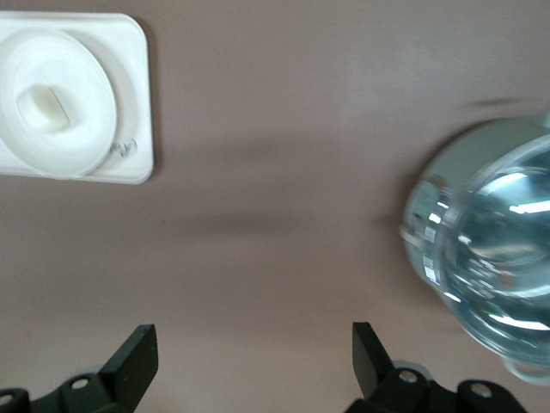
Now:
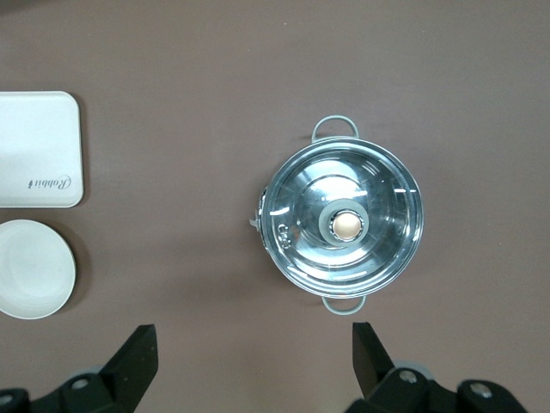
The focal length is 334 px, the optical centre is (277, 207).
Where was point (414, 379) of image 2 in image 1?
on the gripper
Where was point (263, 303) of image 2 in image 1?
[383, 323]
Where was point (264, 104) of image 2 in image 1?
[429, 45]
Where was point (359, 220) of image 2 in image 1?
out of view
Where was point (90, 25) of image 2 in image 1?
out of view
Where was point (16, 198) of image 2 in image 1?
[69, 165]
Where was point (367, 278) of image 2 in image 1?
out of view
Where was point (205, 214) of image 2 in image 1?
[319, 205]
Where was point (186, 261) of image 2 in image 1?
[286, 262]
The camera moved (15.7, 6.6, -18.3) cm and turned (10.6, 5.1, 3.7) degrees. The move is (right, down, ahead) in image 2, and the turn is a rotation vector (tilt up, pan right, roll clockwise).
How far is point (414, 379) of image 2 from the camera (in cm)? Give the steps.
In image 1: it moves with the camera, so can't triangulate
Depth ≈ 10.1 cm
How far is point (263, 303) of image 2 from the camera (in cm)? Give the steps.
In image 1: (383, 323)
Lens distortion: small
With the camera's turn undone = (383, 323) rotated by (-10.6, -5.1, -3.7) degrees = (368, 387)
Shift in x = 368 - 263 = 105 px
Pixels from centre = 368 - 277 = 91 px
Depth = (focal length × move right - pixels from centre × move ahead) / shift = (334 × 15.7 - 91 × (-18.3)) / 105 = (5243.8 - (-1665.3)) / 105 = 6909.1 / 105 = 65.8 cm
